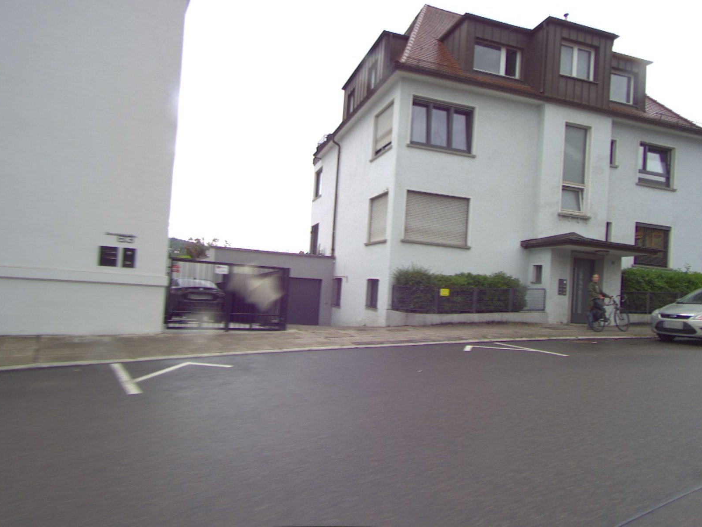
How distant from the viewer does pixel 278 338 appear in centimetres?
879

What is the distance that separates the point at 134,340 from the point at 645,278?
17.0 meters

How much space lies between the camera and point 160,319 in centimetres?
934

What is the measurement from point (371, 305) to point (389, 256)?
1932mm

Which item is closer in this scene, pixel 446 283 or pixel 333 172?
pixel 446 283

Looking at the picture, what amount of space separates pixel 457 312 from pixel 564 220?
18.7 ft

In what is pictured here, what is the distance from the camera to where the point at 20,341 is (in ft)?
22.9

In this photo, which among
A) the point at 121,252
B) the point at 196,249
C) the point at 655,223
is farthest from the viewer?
the point at 196,249

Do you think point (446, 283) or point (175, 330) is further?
point (446, 283)

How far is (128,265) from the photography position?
8833mm

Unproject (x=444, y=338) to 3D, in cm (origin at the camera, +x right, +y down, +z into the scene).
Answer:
(212, 166, 1006)

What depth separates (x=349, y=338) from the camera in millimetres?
9207

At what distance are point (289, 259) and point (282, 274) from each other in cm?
828

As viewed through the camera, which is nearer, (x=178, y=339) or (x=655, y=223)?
(x=178, y=339)

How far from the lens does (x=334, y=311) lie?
1898 cm

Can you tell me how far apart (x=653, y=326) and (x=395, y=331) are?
687cm

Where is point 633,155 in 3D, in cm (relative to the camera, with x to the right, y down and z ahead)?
(1110, -408, 1772)

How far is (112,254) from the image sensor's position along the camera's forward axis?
8634 mm

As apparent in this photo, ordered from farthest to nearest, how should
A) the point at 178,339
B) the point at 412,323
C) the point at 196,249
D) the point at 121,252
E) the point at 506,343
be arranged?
the point at 196,249 → the point at 412,323 → the point at 506,343 → the point at 121,252 → the point at 178,339

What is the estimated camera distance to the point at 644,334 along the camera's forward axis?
12002 mm

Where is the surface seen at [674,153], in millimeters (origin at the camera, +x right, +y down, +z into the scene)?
(12785, -4167, 17914)

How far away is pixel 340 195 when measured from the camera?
19.3 metres

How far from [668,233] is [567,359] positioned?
13.4 metres
